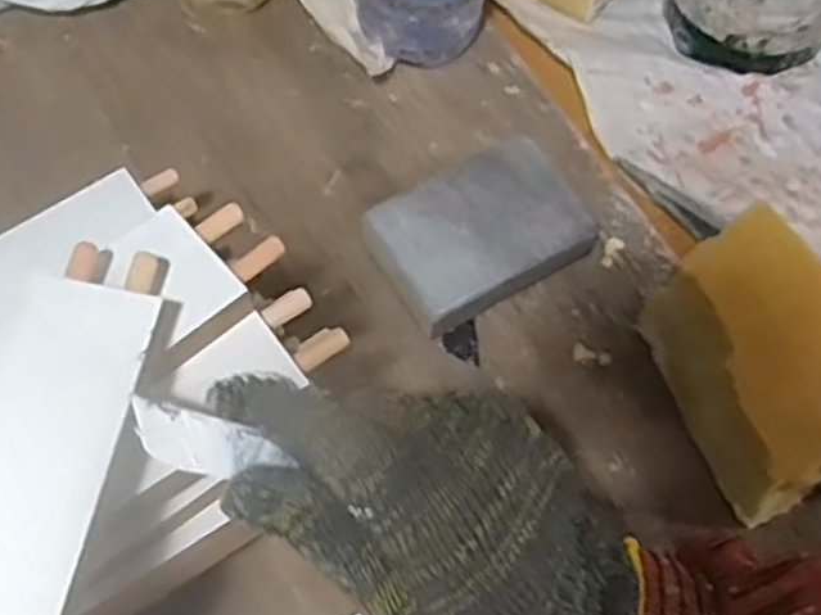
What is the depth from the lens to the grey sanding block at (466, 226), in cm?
47.3
